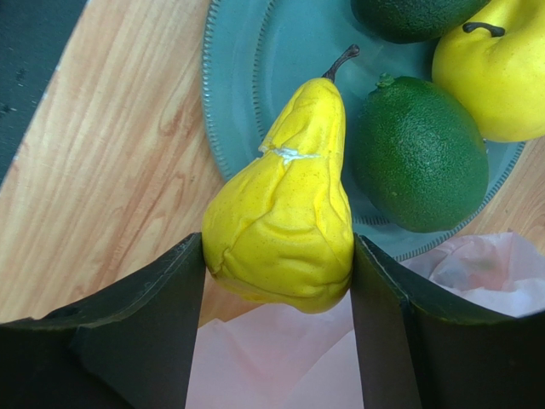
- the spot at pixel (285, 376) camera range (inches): 10.4
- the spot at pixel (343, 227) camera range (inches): 5.0
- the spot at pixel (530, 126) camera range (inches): 7.0
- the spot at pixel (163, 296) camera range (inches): 3.9
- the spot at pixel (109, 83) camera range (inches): 7.0
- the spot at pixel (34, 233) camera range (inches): 7.4
